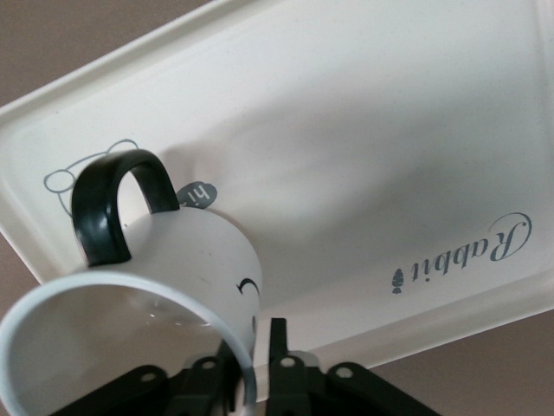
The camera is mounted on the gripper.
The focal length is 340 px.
Give the depth of the point at <370, 75> relative to the camera. Measure in millimetres. Roughly is fine. -> 166
what is distance between the point at <410, 83> and the point at <370, 75>
Measure in millimetres. Roughly is fine. -> 21
What's nearer the camera in this picture, the point at <410, 83> or the point at <485, 312>? -> point at <410, 83>
what depth is the point at <111, 126> at
Measure in millimetres. Roughly is fine. -> 176
